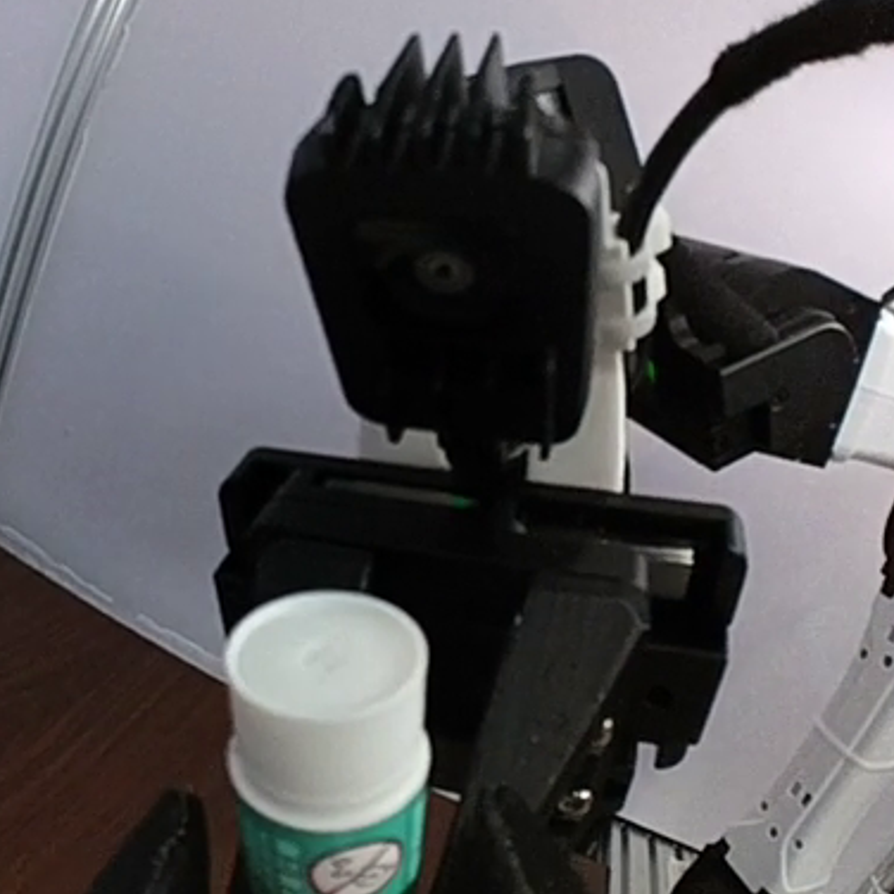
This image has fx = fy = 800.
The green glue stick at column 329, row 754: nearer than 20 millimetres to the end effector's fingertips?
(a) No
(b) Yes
(a)
